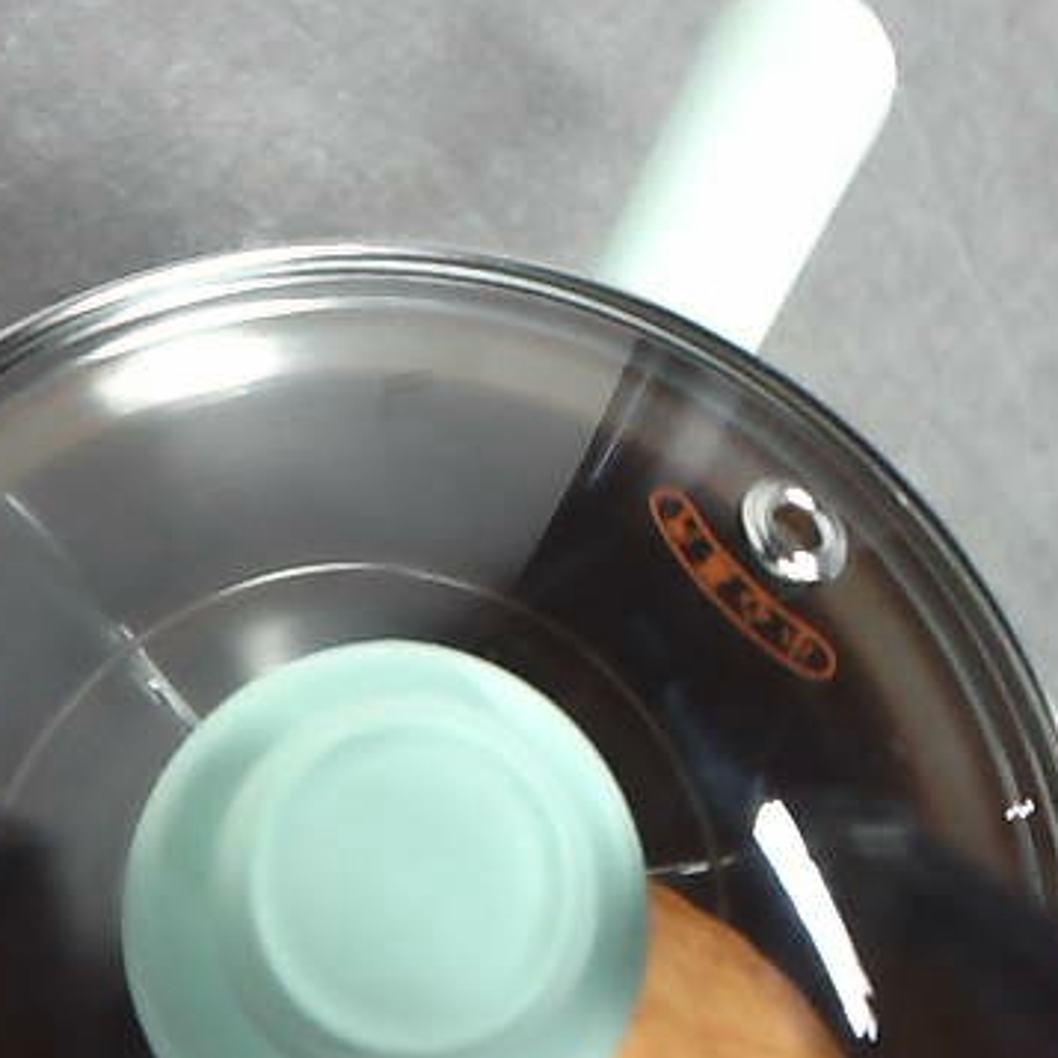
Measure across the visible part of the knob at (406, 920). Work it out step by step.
True size ≈ 4.8 cm
Endpoints: (120, 920), (647, 920)
Size in pixels = 647 - 120 = 527 px
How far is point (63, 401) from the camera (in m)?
0.16
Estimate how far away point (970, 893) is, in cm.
9.8
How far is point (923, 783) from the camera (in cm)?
15.8
